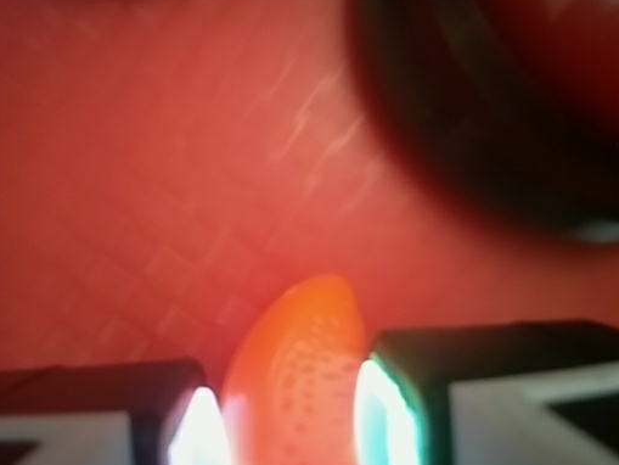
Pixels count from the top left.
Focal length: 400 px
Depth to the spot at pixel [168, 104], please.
8.5 centimetres
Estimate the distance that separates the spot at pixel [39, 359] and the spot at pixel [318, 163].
7.2 centimetres
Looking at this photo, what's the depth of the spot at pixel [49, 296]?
8.0 centimetres
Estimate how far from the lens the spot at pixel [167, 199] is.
8.3 centimetres
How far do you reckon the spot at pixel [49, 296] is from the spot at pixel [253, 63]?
6.6 centimetres
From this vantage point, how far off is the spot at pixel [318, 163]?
8.5 centimetres
